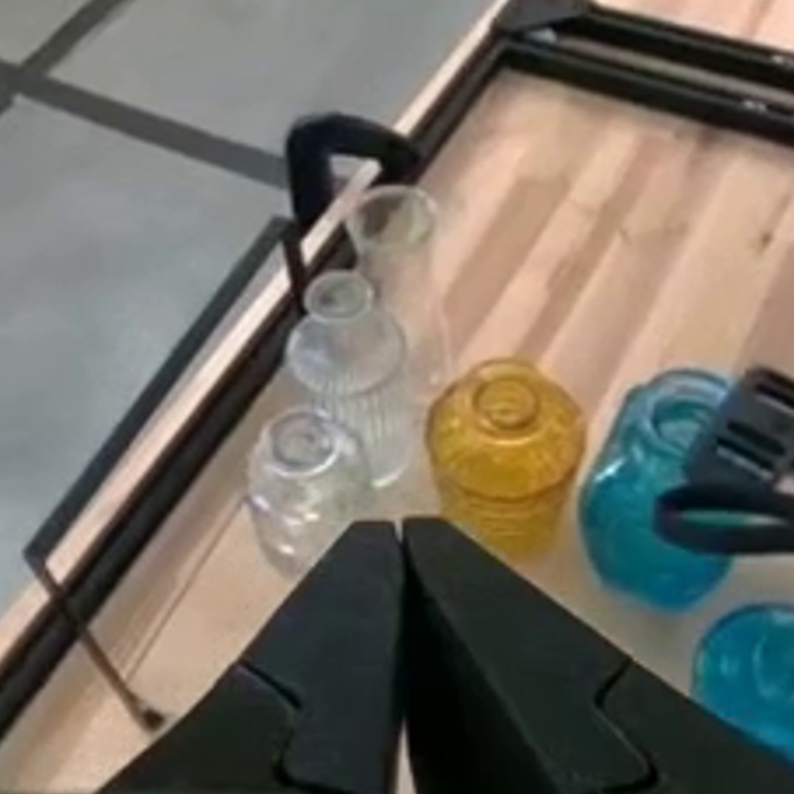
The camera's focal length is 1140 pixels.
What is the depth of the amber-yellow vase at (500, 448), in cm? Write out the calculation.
Actual size ≈ 7.4 cm
Edges: (435, 402), (569, 498)
Apparent size = √((569 - 435)² + (498 - 402)²) = 165 px
Depth = focal length × actual size / apparent size = 1140 × 7.4 / 165 = 51.1 cm
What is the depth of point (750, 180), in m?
0.763
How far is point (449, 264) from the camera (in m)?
0.747
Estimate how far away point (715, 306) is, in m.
0.702
